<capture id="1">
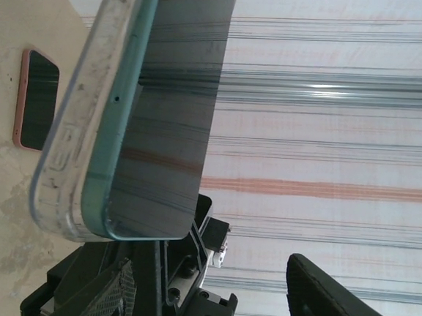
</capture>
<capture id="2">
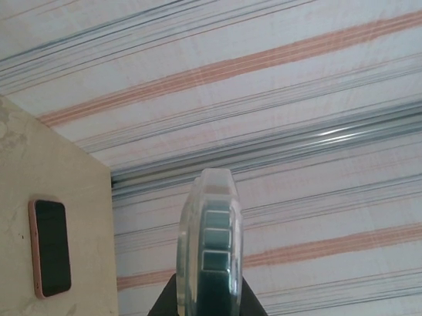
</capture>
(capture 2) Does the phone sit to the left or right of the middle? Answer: left
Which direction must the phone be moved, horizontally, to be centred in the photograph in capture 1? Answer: right
